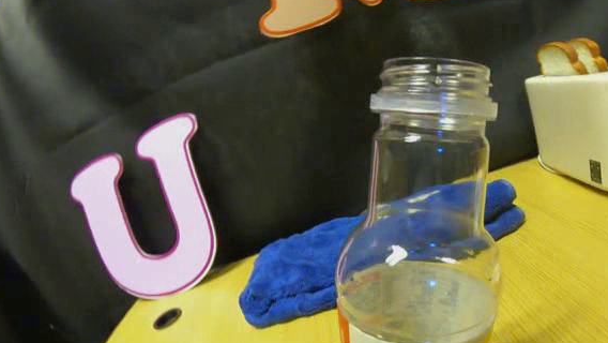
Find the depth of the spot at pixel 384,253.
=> Maybe 9.5 centimeters.
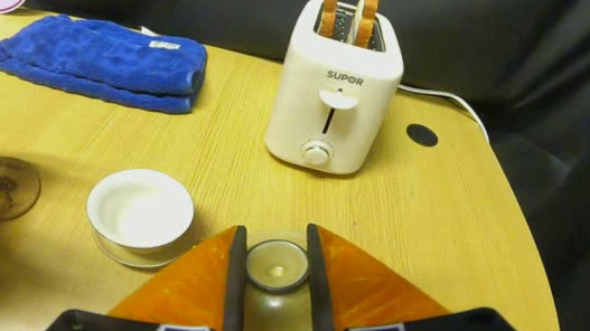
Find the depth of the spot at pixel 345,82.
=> Maybe 33.7 centimeters.
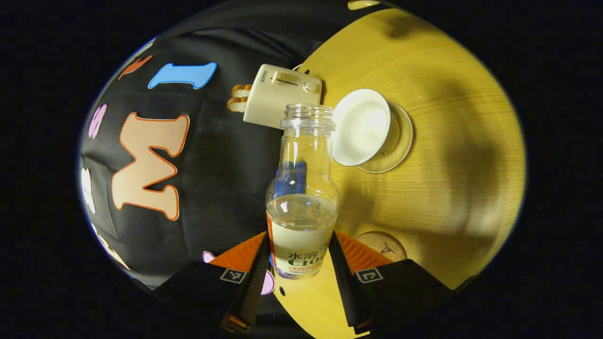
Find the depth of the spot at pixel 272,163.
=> Maybe 50.8 centimeters.
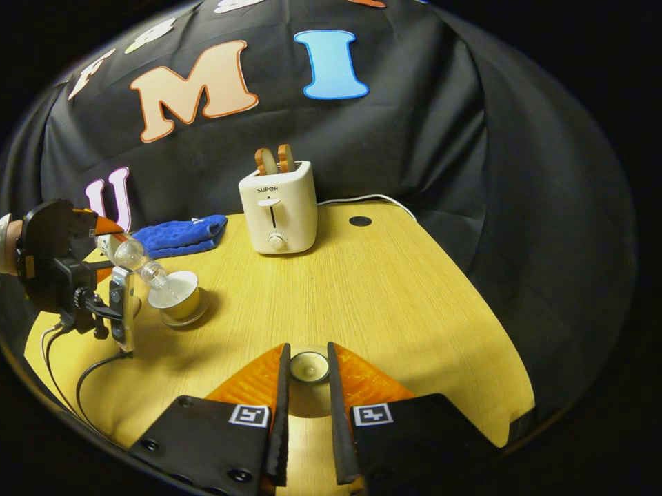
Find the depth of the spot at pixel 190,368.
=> Maybe 19.4 centimeters.
